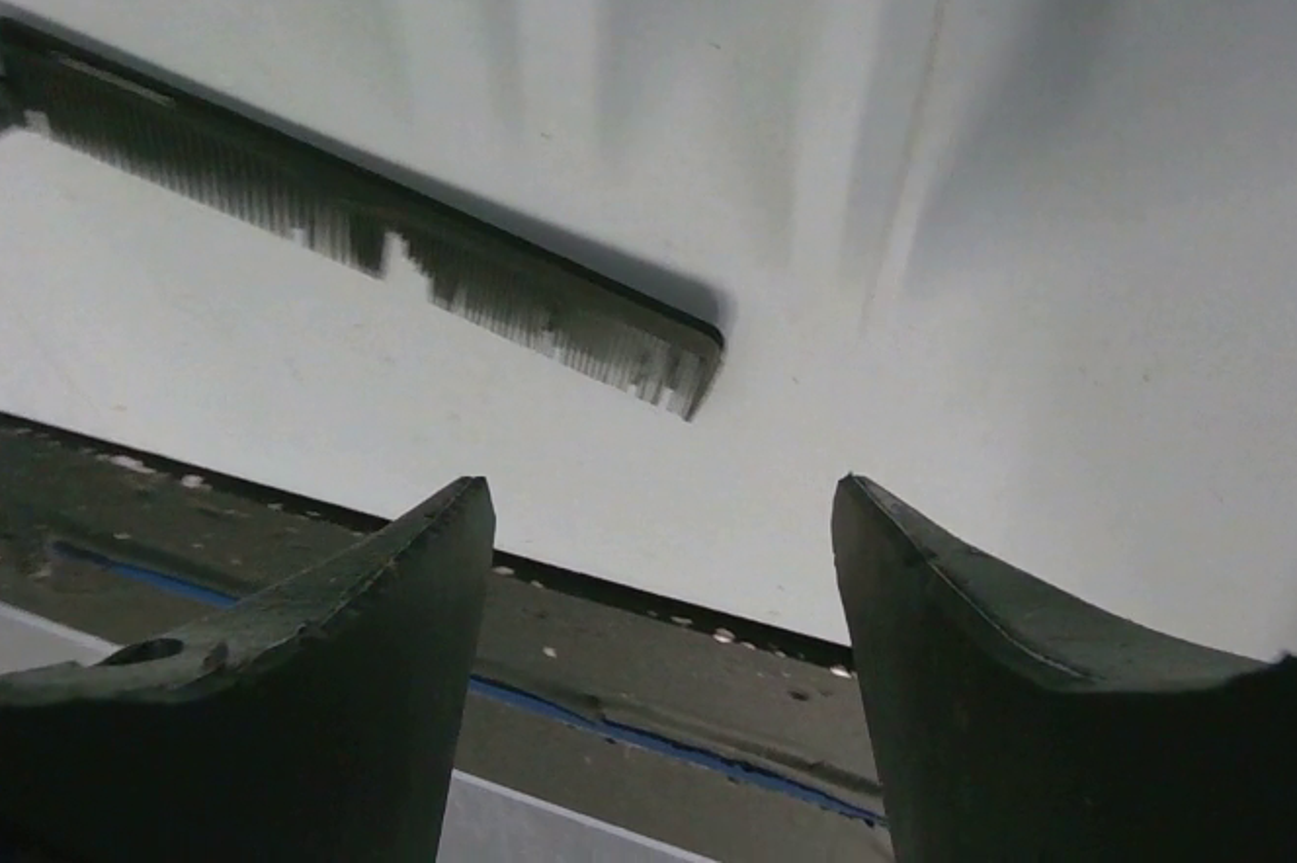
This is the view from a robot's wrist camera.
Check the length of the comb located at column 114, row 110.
Looks like 0.182 meters.
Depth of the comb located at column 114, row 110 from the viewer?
Somewhere near 0.194 meters.
